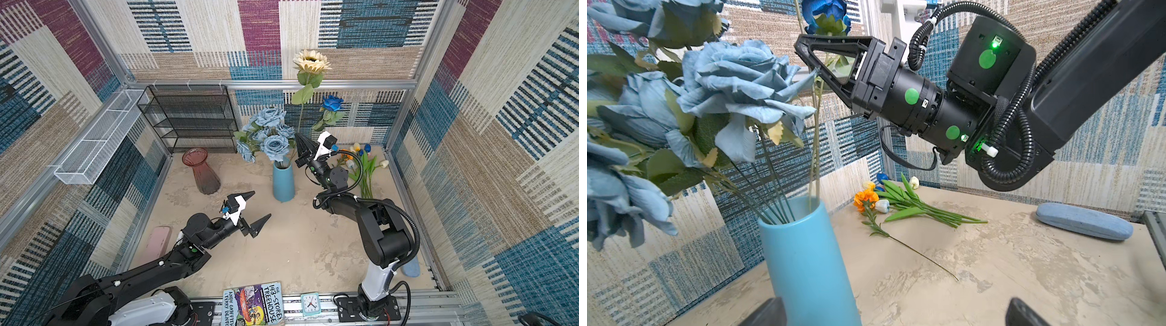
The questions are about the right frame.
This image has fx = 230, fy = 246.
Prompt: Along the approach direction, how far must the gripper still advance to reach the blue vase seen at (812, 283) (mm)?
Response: 123

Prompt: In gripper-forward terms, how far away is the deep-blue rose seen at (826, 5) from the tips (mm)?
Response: 338

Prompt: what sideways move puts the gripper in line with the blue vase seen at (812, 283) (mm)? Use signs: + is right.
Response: -89

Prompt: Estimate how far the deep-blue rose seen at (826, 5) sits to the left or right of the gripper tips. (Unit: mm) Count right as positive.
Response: -89

